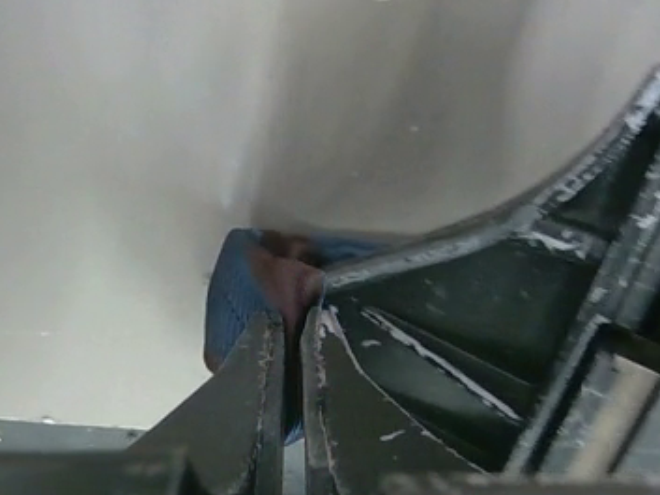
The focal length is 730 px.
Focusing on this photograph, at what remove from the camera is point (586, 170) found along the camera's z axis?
14.0cm

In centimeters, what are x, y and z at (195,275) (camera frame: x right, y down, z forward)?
(-4.0, 0.8, 21.5)

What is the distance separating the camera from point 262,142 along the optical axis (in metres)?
0.21

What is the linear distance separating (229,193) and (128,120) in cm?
3.5

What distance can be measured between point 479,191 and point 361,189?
0.04 metres

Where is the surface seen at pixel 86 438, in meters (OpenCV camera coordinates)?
(-0.074, 0.058, 0.220)

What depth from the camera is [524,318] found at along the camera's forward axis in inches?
6.36

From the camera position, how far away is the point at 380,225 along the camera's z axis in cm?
23.1

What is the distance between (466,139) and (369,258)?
0.241 ft

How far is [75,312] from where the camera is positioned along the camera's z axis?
0.677 feet

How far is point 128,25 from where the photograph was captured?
18.8cm

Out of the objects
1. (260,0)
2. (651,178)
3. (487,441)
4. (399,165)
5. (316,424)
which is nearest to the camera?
(316,424)

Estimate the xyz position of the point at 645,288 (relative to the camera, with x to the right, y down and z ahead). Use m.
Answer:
(0.058, 0.008, 0.138)

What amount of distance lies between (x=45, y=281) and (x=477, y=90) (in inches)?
5.56

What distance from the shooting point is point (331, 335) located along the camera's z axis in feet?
0.42

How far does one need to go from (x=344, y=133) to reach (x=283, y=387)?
5.07 inches

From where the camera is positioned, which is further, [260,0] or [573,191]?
[260,0]

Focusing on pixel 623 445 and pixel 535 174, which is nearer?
pixel 623 445

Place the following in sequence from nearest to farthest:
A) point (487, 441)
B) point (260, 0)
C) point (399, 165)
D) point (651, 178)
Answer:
1. point (651, 178)
2. point (487, 441)
3. point (260, 0)
4. point (399, 165)

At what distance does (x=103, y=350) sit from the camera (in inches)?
8.37

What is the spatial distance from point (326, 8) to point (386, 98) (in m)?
0.03

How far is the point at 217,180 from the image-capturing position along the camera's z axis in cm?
20.9

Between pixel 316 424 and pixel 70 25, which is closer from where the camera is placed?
pixel 316 424
